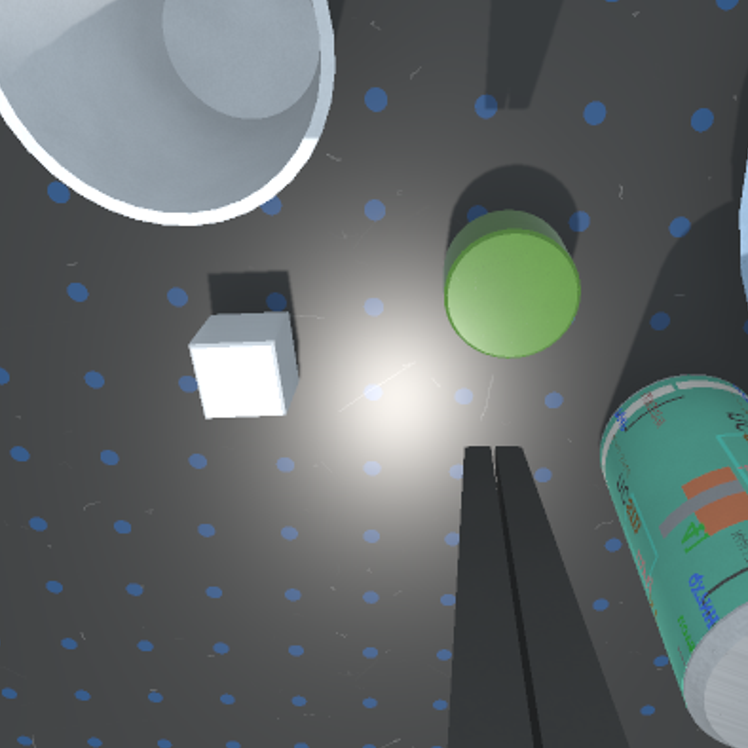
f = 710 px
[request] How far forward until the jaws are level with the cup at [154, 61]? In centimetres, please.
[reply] Approximately 9.4cm.
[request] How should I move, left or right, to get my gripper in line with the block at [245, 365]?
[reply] It's left for the block at [245, 365].
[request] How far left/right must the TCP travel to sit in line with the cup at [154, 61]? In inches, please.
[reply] 3.9in left, more or less.
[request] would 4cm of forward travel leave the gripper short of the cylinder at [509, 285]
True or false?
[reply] True
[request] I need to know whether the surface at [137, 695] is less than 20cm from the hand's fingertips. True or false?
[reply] False
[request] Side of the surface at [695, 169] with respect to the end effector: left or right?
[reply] I'd say right.
